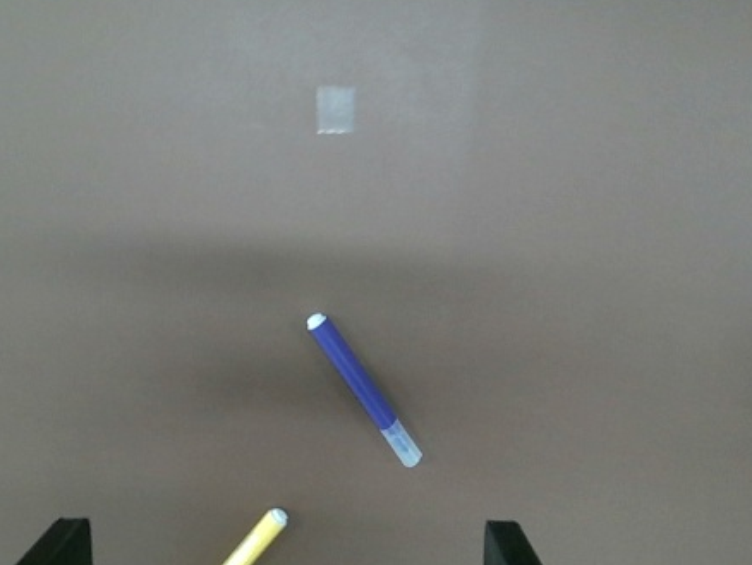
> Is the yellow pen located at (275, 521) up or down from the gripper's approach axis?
down
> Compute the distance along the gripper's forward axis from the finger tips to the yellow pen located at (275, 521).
around 318 mm
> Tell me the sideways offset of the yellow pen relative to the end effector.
left 32 mm
